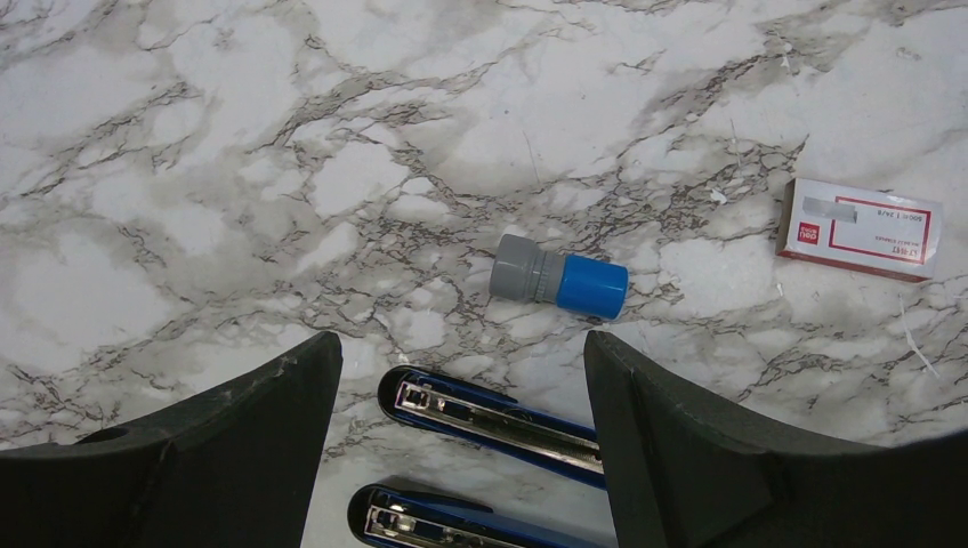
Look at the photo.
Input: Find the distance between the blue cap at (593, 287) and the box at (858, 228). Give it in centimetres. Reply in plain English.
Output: I'd say 13.5 centimeters.
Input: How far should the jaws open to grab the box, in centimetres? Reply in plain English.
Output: Approximately 4.1 centimeters.
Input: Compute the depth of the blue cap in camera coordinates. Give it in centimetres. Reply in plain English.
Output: 23.8 centimeters or so.
